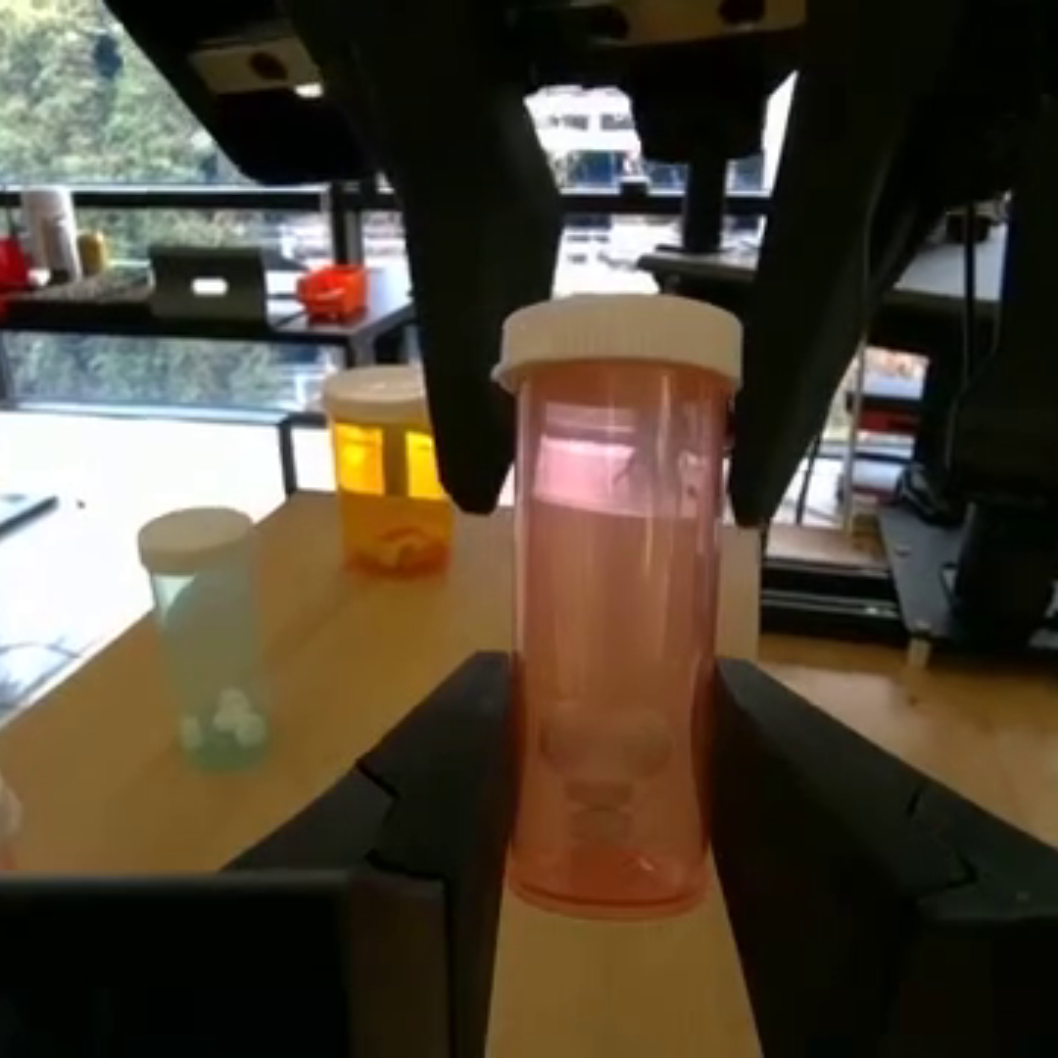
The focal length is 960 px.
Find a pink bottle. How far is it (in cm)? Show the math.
Pixel: (618, 371)
Opposite edges: (584, 916), (623, 297)
Apparent size = √((623 − 584)² + (916 − 297)²) = 620 px
Actual size ≈ 6.6 cm
Depth = focal length × actual size ÷ apparent size = 960 × 6.6 ÷ 620 = 10.2 cm
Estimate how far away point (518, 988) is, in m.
0.19
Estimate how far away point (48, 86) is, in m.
3.27
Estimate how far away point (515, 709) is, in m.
0.10
